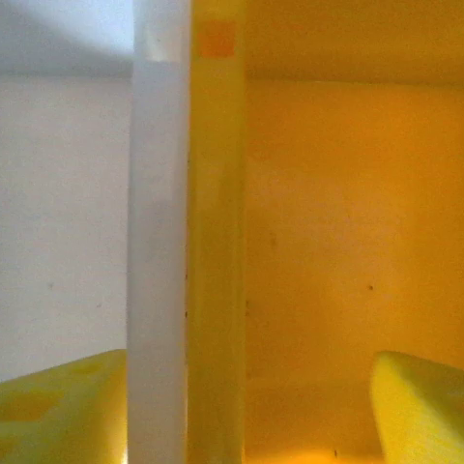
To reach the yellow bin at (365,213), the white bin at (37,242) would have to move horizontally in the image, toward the right.
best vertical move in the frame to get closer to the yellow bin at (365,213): up
